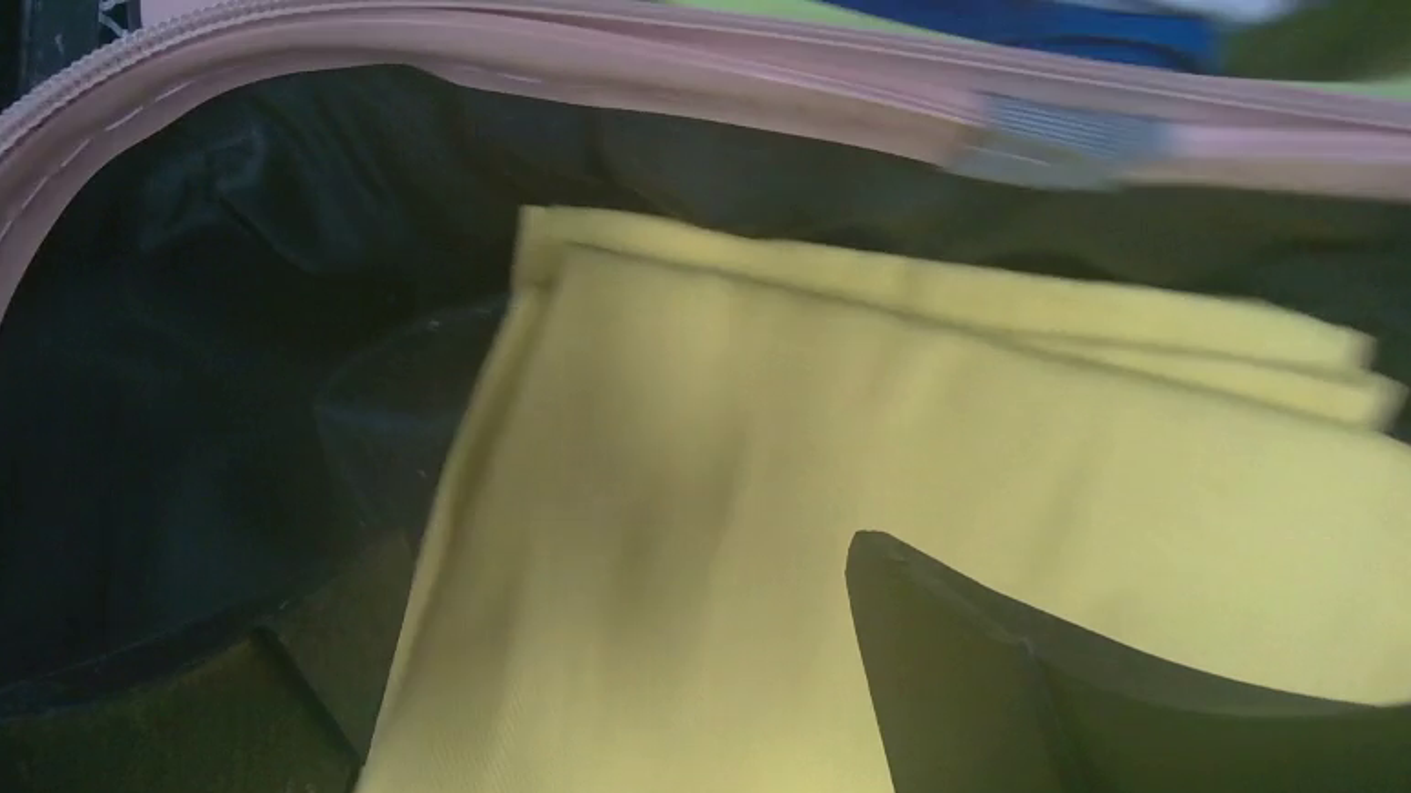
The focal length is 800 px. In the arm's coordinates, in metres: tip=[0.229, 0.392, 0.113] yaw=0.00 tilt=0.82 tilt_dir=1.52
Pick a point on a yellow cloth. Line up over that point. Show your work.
Yellow cloth: at (724, 419)
Spot straight below the gripper: (616, 515)
Offset right in the image: about 0.026 m
Offset up in the image: about 0.023 m
Image right, in the arm's axes = (cos(yaw), sin(yaw)) = (cos(0.00), sin(0.00)) = (1.000, 0.000)
Image up, in the arm's axes = (-sin(yaw), cos(yaw)) = (0.000, 1.000)
Move = offset right * image right + offset up * image up = 0.026 * (1.000, 0.000) + 0.023 * (0.000, 1.000) = (0.026, 0.023) m
Target = tip + move = (0.229, 0.392) + (0.026, 0.023) = (0.255, 0.415) m
Distance to move = sqrt(0.026^2 + 0.023^2) = 0.035 m
Lined up before the move (within 0.02 m)? 0.035 >= 0.02, so no
